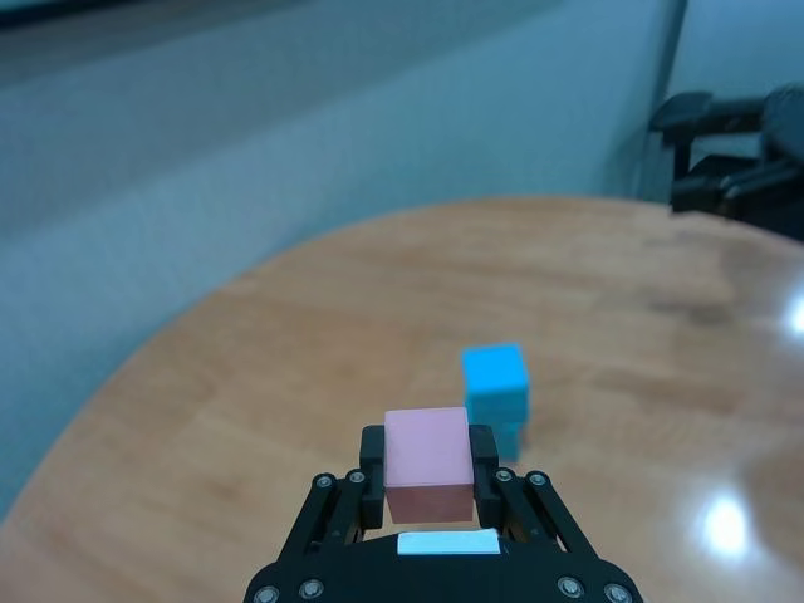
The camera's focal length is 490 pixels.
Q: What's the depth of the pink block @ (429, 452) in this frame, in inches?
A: About 6.6 inches.
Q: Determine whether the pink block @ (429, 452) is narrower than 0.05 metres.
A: Yep.
